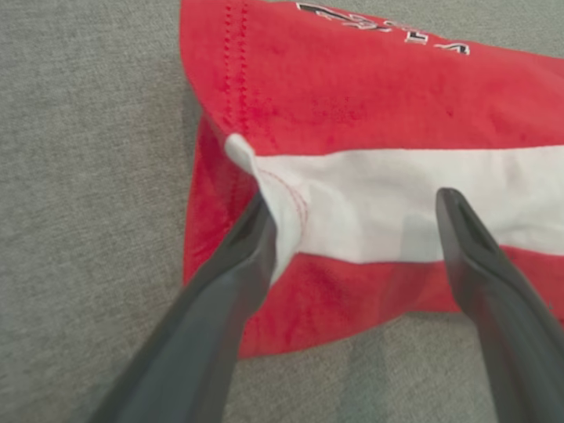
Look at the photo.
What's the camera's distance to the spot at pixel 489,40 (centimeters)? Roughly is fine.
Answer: The distance from the camera to the spot at pixel 489,40 is 21 centimeters.
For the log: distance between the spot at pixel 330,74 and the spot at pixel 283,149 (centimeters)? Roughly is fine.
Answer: A straight line from the spot at pixel 330,74 to the spot at pixel 283,149 would be 3 centimeters long.
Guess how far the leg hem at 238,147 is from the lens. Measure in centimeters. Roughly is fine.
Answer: From the viewpoint of this photo, the leg hem at 238,147 is 11 centimeters away.
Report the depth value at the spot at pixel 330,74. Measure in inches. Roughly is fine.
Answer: From where the picture was taken, the spot at pixel 330,74 is about 4 inches away.
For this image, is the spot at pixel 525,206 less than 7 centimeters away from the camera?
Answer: no
